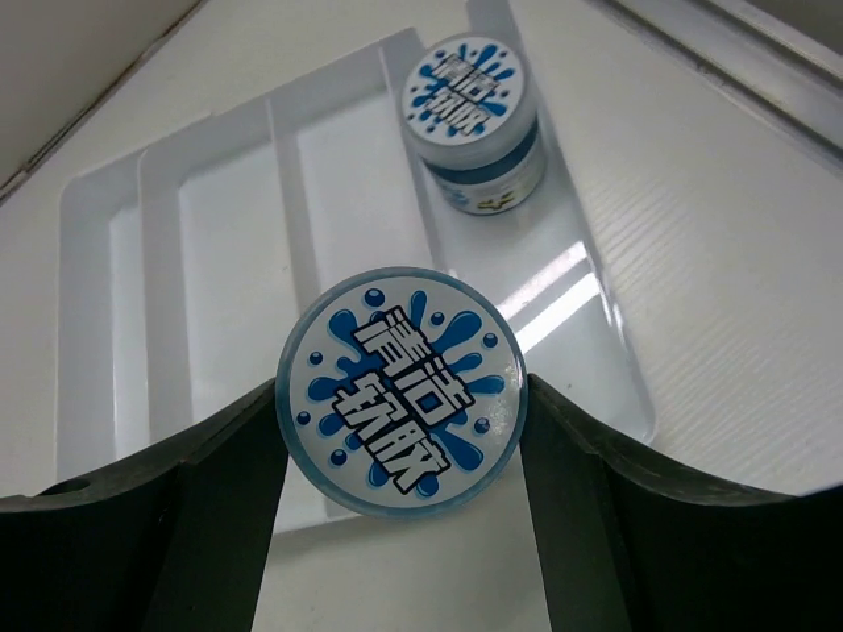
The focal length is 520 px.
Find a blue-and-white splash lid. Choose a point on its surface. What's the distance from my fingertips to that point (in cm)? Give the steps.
Where the fingertips would meet: pixel (405, 387), depth ≈ 14.9 cm
Blue-and-white splash lid: pixel (402, 381), depth ≈ 13.1 cm
Forward = object depth − fingertip depth = 13.1 − 14.9 = -1.8 cm
Right of the fingertips ≈ 0.0 cm
Down from the fingertips ≈ -0.4 cm
Distance = √(forward² + right² + down²) = √((-1.8)² + 0.0² + (-0.4)²) = 1.8 cm
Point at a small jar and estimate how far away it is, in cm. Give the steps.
Position in the image: (469, 111)
Opposite edges: (455, 37), (490, 214)
Apparent size = √((490 − 455)² + (214 − 37)²) = 180 px
Actual size ≈ 9.0 cm
Depth = focal length × actual size / apparent size = 520 × 9.0 / 180 = 26.0 cm
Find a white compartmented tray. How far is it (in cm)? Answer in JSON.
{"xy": [206, 237], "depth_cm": 36.2}
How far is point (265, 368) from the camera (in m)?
0.32
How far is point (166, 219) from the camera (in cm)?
36.1
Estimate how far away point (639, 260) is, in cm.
26.7
